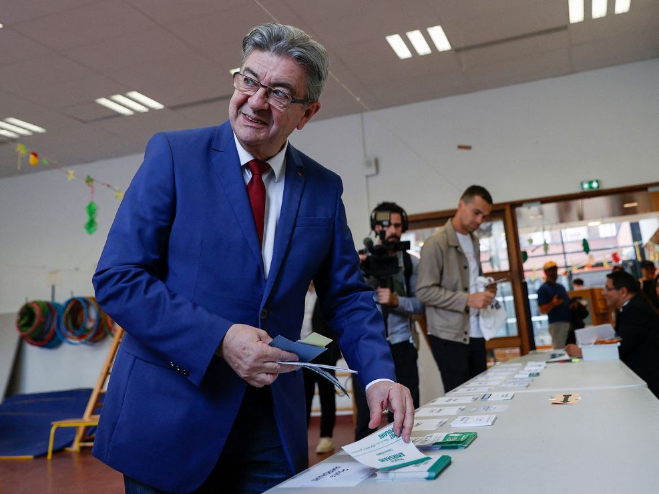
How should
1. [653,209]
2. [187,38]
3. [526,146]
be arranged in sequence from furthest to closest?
[653,209] → [526,146] → [187,38]

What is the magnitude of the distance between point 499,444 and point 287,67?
0.81 metres

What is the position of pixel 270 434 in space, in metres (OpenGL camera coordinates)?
(-0.11, -0.36, -1.14)

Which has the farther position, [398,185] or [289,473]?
[398,185]

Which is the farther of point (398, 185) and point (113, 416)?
point (398, 185)

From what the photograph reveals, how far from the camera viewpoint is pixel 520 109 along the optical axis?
18.9 feet

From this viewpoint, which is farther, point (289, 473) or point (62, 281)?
point (62, 281)

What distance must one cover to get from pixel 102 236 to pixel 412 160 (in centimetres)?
387

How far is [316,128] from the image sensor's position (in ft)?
21.2

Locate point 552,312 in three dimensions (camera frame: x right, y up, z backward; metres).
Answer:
(2.42, -0.71, -6.45)

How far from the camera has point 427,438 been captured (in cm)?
115

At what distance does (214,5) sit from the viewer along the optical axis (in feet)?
13.1

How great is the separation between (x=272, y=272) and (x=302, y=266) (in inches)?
3.3

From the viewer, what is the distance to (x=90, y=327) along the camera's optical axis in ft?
22.9

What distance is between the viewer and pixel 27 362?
7.36 m

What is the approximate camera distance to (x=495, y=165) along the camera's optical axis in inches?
228

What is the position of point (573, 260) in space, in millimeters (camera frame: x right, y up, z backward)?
(2973, -159, -7243)

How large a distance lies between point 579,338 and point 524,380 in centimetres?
104

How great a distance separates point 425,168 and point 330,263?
192 inches

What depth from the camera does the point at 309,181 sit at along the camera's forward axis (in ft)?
4.21

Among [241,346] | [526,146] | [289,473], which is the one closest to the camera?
[241,346]

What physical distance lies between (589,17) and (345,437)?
377cm

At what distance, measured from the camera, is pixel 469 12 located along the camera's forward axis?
4333mm
